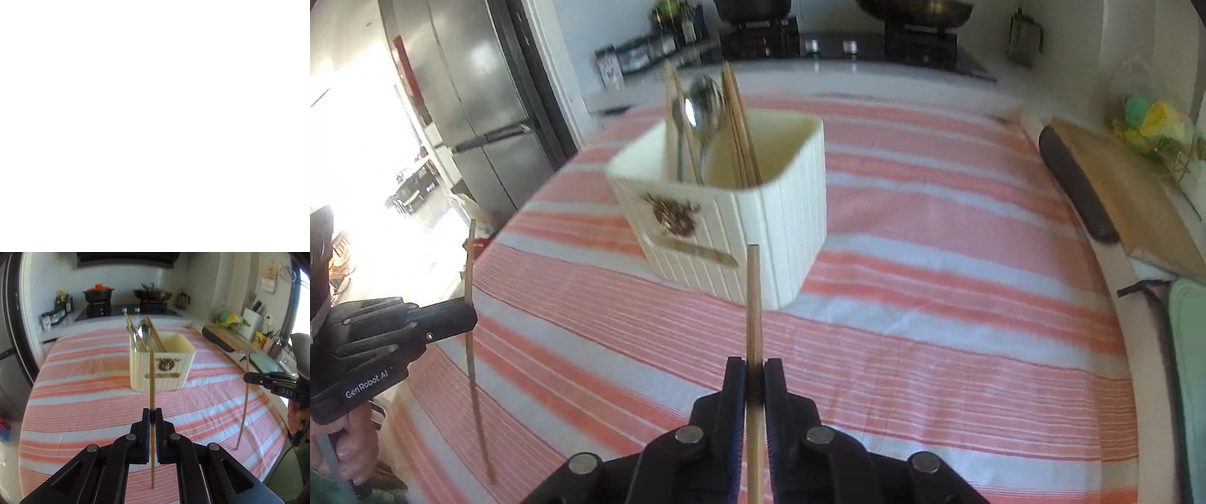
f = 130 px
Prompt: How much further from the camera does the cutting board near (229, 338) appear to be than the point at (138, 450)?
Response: 0.529 m

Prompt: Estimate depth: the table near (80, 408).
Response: 0.274 m

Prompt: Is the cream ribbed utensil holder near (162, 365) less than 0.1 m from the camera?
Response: no

